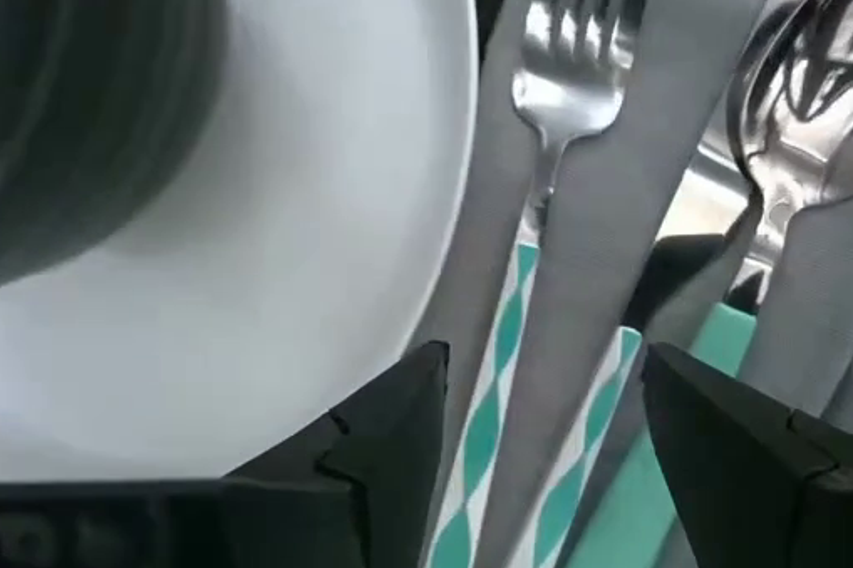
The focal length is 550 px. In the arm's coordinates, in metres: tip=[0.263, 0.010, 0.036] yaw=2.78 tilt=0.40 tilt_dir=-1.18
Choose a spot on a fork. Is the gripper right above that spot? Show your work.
Fork: pixel (548, 116)
Spot straight below the gripper: (585, 339)
Error right in the picture ~ -0.009 m
Error up in the picture ~ 0.058 m
Picture right, in the arm's axes = (cos(yaw), sin(yaw)) = (cos(2.78), sin(2.78)) = (-0.935, 0.354)
Picture up, in the arm's axes = (-sin(yaw), cos(yaw)) = (-0.354, -0.935)
Move = error right * picture right + error up * picture up = -0.009 * (-0.935, 0.354) + 0.058 * (-0.354, -0.935) = (-0.012, -0.057) m
New position = tip + move = (0.263, 0.010) + (-0.012, -0.057) = (0.251, -0.047) m
Length of the move = sqrt((-0.012)**2 + (-0.057)**2) = 0.058 m
Lined up (within 0.02 m)? 0.058 >= 0.02, so no
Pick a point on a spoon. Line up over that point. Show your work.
Spoon: pixel (827, 81)
Spot straight below the gripper: (585, 339)
Error right in the picture ~ 0.056 m
Error up in the picture ~ 0.062 m
Picture right, in the arm's axes = (cos(yaw), sin(yaw)) = (cos(2.78), sin(2.78)) = (-0.935, 0.354)
Picture up, in the arm's axes = (-sin(yaw), cos(yaw)) = (-0.354, -0.935)
Move = error right * picture right + error up * picture up = 0.056 * (-0.935, 0.354) + 0.062 * (-0.354, -0.935) = (-0.074, -0.038) m
New position = tip + move = (0.263, 0.010) + (-0.074, -0.038) = (0.189, -0.028) m
Length of the move = sqrt((-0.074)**2 + (-0.038)**2) = 0.083 m
Lined up already (within 0.02 m)? 0.083 >= 0.02, so no
